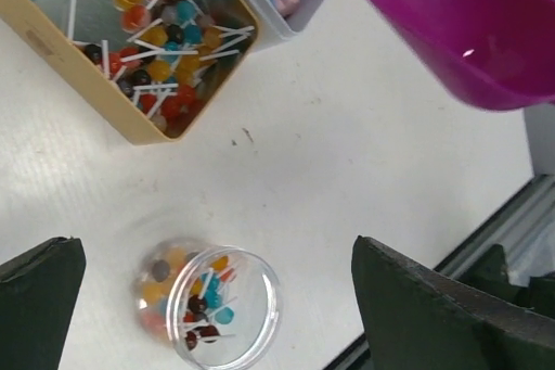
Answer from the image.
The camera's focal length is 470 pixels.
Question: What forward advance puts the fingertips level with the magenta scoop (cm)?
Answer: 10.8

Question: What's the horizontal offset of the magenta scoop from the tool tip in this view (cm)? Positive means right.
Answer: 13.7

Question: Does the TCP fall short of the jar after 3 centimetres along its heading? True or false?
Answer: true

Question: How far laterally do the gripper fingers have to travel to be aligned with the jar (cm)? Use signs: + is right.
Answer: 0.4

